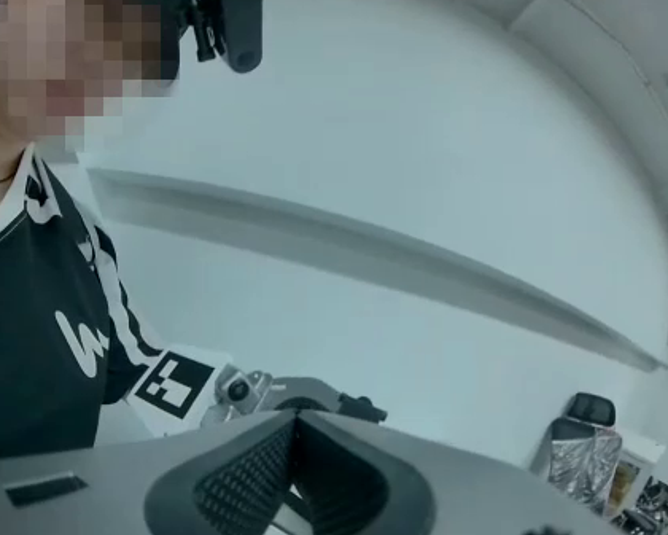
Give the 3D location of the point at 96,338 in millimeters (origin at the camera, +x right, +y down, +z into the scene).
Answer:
(-229, 64, 161)

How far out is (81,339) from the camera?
13.8 cm

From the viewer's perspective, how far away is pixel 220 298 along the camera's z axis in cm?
75.7

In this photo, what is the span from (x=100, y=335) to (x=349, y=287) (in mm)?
724

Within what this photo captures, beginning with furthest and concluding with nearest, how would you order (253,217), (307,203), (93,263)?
(253,217) > (307,203) > (93,263)

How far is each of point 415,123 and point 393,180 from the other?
0.260 meters

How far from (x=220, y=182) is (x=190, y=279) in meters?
0.353

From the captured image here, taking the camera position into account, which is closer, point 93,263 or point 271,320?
point 93,263

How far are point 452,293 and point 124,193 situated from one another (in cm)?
134.3

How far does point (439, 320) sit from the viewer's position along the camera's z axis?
0.895 metres

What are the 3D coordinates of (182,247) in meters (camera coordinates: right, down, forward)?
(-0.530, -0.080, 0.747)

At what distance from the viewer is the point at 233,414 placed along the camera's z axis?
155mm

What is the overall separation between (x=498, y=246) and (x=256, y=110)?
0.931m

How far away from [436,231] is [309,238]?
0.416 meters

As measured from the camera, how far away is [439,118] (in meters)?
0.806

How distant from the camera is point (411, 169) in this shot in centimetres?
75.5

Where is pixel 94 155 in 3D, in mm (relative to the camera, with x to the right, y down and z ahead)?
(-811, -423, 568)

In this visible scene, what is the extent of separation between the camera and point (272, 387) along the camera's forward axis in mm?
186

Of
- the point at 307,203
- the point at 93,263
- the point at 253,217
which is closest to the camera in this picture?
the point at 93,263

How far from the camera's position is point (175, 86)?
25.12 inches

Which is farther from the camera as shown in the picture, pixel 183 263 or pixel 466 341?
pixel 466 341

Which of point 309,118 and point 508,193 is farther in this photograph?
point 508,193

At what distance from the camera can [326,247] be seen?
832mm
